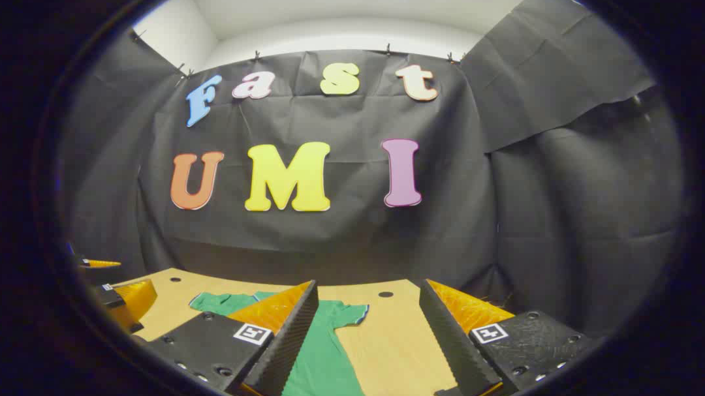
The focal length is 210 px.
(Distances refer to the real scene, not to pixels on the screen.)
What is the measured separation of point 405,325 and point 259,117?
107.0cm

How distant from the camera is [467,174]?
0.802 metres

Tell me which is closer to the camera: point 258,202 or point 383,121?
point 258,202

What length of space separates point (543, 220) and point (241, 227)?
111.9 centimetres

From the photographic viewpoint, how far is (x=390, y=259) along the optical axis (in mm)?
802

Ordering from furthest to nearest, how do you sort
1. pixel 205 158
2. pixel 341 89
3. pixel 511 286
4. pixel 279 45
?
1. pixel 279 45
2. pixel 341 89
3. pixel 205 158
4. pixel 511 286

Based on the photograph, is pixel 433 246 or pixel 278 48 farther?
pixel 278 48

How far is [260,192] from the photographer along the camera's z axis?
782 mm

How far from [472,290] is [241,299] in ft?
2.976

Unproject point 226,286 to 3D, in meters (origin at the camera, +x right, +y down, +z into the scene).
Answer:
(-0.510, 0.399, 0.655)

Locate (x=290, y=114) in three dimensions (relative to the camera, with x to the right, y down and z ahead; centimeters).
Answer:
(-29.1, -43.1, 86.7)

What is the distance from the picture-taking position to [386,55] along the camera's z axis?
1.004 meters

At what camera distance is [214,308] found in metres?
0.437

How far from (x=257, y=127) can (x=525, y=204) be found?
1176 millimetres

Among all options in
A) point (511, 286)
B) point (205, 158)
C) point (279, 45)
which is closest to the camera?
point (511, 286)

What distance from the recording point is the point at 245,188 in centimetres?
78.1

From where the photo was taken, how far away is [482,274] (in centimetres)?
70.9

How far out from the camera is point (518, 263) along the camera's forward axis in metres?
0.576

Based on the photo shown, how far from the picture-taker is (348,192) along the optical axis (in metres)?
0.797

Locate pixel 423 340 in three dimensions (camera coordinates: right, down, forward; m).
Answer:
(0.155, 0.384, 0.361)

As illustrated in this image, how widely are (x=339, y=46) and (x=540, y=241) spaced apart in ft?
5.163

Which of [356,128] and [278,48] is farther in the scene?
[278,48]

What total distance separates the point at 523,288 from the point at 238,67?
195.7 cm
